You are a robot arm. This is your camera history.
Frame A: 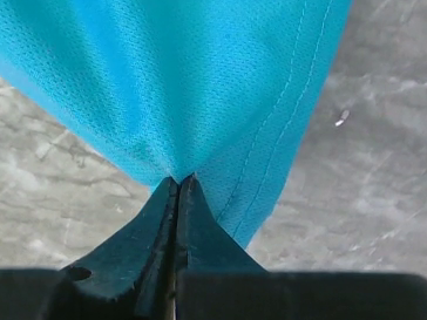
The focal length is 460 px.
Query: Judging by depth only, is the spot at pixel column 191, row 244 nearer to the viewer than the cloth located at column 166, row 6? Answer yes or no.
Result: yes
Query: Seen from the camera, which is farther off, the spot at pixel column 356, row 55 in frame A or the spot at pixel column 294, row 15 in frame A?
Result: the spot at pixel column 356, row 55 in frame A
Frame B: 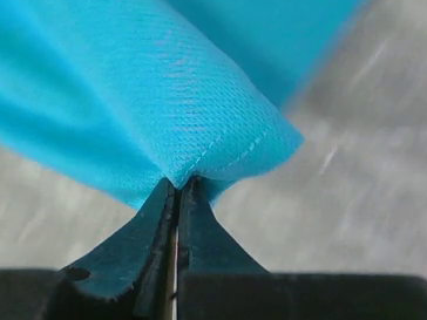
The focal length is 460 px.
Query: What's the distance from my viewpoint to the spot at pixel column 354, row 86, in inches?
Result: 10.6 inches
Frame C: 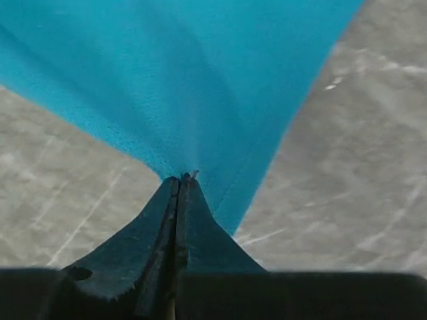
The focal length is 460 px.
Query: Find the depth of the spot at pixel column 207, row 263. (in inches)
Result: 3.3 inches
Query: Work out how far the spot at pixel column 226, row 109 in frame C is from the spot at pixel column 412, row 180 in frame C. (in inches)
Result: 5.1 inches
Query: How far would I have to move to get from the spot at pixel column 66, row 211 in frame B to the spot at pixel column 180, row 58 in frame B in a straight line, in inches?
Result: 7.1 inches
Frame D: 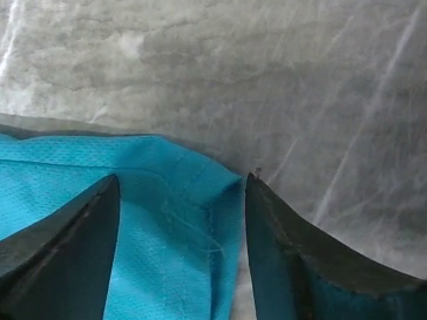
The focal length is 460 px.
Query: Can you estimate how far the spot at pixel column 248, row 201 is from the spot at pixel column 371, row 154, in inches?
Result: 1.8 inches
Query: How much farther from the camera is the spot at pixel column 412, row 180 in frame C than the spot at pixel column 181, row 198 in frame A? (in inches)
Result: 6.6 inches
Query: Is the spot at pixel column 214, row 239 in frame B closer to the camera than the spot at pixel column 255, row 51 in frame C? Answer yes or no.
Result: yes
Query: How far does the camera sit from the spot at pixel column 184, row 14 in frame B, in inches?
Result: 9.5 inches
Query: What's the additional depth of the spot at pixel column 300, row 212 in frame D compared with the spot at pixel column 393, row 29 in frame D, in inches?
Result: 0.9 inches
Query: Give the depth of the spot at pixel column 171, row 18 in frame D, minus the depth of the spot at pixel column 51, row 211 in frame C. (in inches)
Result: -5.3 inches
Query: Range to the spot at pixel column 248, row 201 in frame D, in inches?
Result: 5.6 inches
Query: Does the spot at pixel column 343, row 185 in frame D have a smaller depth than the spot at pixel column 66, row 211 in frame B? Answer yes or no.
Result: yes
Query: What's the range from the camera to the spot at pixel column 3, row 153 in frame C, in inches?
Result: 9.7 inches
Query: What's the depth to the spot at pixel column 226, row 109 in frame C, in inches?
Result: 9.8 inches
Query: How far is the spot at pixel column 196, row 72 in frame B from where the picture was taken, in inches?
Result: 6.7 inches
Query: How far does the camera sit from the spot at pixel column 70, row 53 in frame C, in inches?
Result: 8.7 inches
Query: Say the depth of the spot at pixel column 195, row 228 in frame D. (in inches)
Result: 6.3 inches
